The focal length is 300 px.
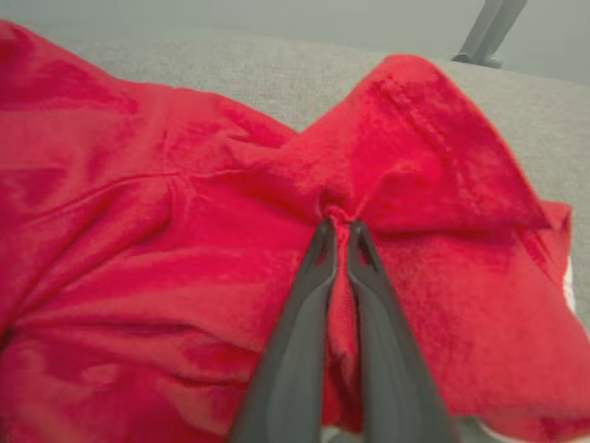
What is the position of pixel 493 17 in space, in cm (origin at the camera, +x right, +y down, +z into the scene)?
(32.1, -33.3, 43.6)

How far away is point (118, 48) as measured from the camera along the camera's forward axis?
0.616 feet

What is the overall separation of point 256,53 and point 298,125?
0.265ft

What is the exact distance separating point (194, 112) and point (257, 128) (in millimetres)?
32

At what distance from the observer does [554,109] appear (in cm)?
19.5

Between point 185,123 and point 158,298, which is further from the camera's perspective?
point 185,123

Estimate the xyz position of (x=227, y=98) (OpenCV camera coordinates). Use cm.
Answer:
(-3.4, -6.3, 15.4)

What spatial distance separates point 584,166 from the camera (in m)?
0.159

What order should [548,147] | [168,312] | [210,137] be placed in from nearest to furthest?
[168,312] → [210,137] → [548,147]

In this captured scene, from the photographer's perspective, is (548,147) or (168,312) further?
(548,147)

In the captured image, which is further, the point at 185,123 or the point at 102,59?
the point at 102,59

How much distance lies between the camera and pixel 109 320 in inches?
3.98

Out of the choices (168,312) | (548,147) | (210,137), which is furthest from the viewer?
(548,147)

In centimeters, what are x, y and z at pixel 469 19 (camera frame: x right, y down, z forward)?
(28.2, -32.9, 44.2)

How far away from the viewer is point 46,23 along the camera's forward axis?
0.204 metres

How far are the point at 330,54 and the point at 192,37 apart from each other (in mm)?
94

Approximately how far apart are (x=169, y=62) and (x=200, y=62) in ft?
0.058

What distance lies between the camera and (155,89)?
15.7 cm

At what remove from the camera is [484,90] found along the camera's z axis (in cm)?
20.0

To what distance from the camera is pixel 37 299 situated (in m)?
0.103

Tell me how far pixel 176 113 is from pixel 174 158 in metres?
0.030

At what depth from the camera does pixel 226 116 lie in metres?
0.150

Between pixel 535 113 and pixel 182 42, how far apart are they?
246 mm
